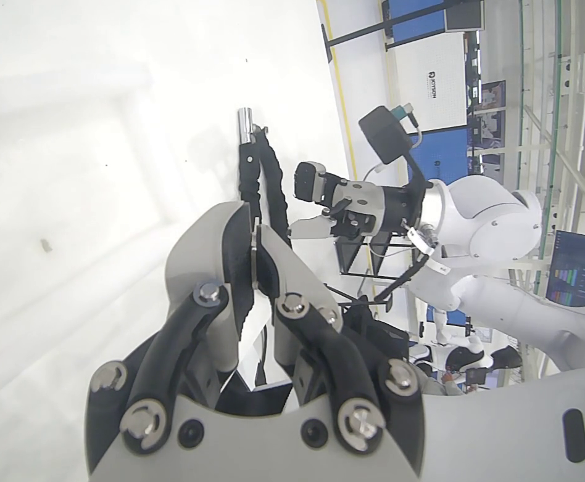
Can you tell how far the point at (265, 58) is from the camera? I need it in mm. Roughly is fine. 453 millimetres
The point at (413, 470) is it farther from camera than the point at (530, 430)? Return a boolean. false
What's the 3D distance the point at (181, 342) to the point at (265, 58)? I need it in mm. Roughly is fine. 496 millimetres
